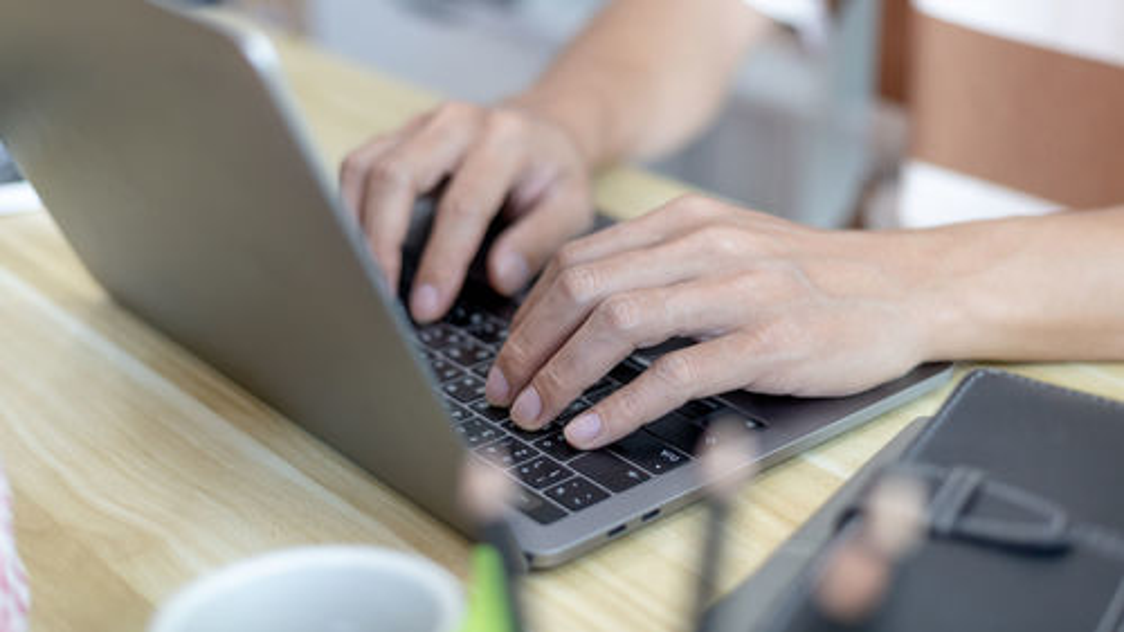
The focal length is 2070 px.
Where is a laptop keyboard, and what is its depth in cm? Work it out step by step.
Pixel: (547, 448)
Endpoints: (417, 336), (659, 475)
Size in the image = sqrt((659 - 417)**2 + (475 - 336)**2) = 279 px
Real size ~ 9.9 cm
Depth = focal length * real size / size in the image = 2070 * 9.9 / 279 = 73.5 cm
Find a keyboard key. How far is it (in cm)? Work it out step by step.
Pixel: (608, 471)
Endpoints: (569, 462), (646, 480)
Size in the image = sqrt((646 - 569)**2 + (480 - 462)**2) = 79 px
Real size ~ 2.7 cm
Depth = focal length * real size / size in the image = 2070 * 2.7 / 79 = 70.7 cm
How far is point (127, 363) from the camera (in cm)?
82.6
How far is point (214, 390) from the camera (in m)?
0.800
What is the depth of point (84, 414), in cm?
78.4
